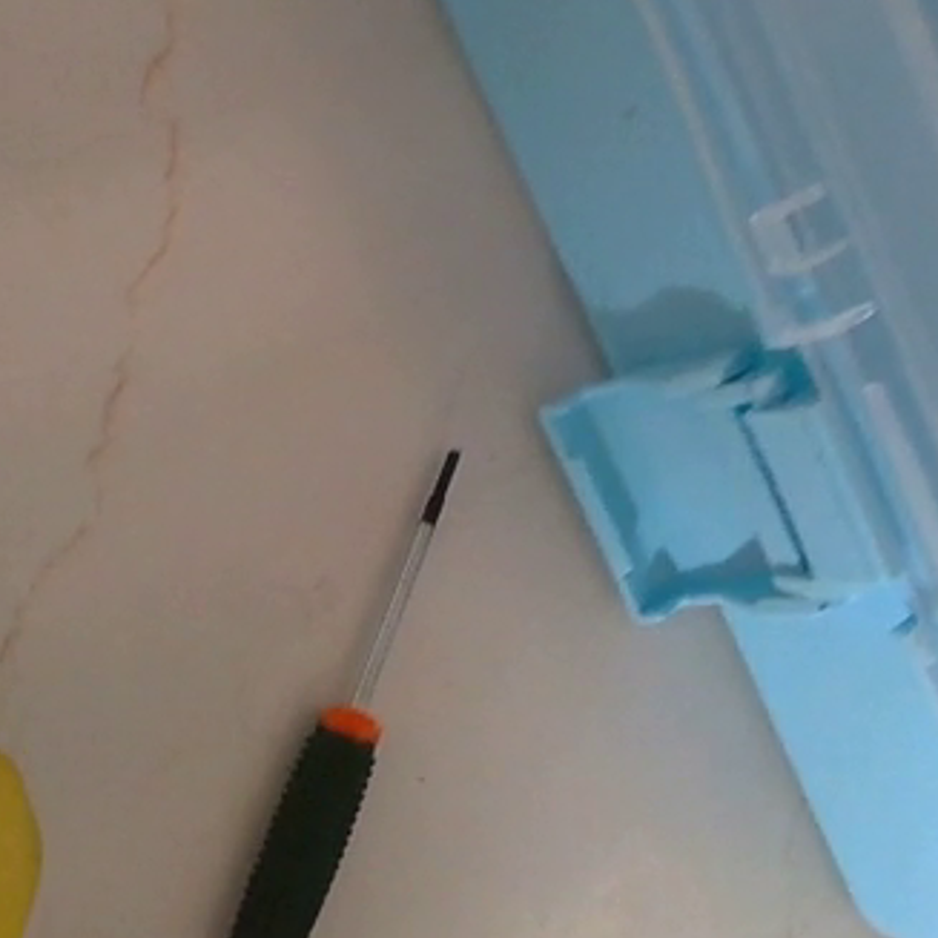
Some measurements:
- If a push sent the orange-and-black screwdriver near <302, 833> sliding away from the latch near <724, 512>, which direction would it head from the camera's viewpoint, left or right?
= left
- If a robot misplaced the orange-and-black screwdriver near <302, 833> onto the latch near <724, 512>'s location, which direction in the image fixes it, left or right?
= left
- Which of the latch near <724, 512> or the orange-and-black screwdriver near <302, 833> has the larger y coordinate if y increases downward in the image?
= the orange-and-black screwdriver
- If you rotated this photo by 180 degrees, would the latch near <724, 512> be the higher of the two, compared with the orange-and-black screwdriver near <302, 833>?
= no
